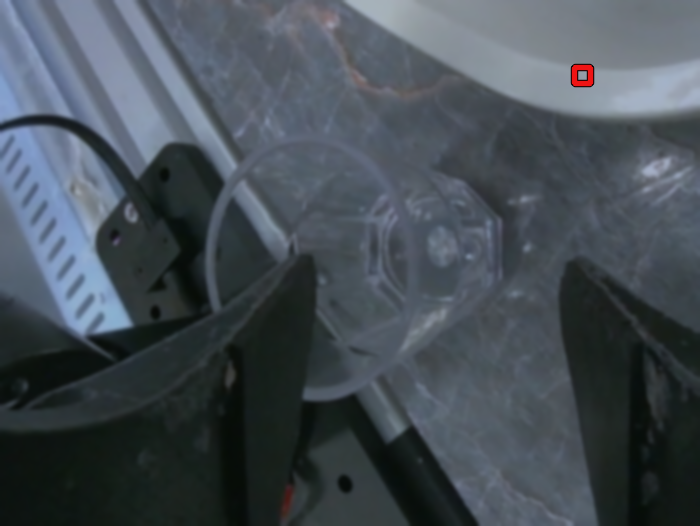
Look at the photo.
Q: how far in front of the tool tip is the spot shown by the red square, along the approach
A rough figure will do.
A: ~1 centimetre
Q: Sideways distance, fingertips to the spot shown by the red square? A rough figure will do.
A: 3 centimetres right
